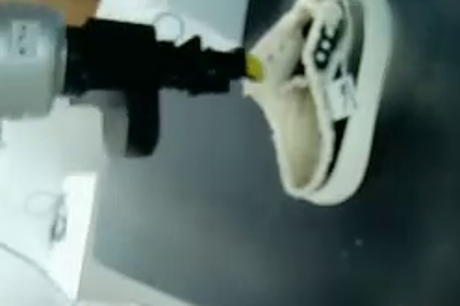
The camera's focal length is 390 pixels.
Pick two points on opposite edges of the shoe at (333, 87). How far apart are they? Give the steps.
Physical size ≈ 12.0 cm
Opposite edges: (261, 72), (379, 97)
Size in the image = sqrt((379 - 261)^2 + (97 - 72)^2) = 121 px
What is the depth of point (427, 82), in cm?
33.3
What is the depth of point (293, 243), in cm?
41.0
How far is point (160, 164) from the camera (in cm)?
67.2
